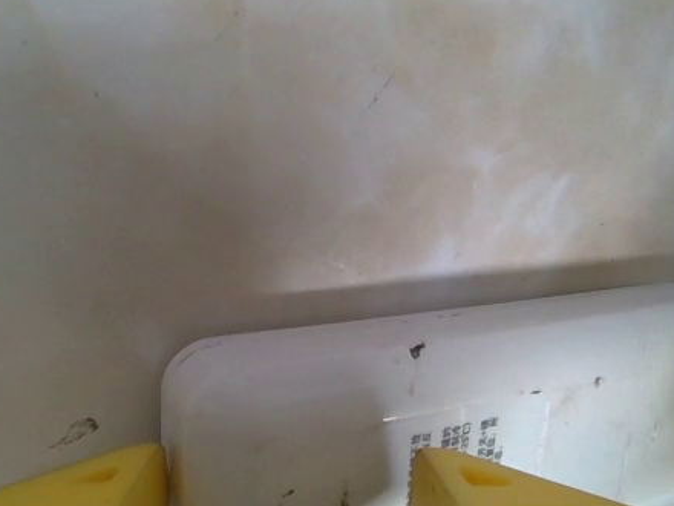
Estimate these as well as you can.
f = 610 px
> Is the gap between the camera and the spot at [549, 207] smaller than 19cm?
Yes
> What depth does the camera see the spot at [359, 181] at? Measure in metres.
0.105
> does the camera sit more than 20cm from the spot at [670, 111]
No
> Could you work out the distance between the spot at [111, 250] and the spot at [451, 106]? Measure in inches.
2.5
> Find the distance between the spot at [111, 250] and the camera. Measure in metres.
0.087
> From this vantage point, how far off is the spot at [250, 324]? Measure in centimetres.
10.1
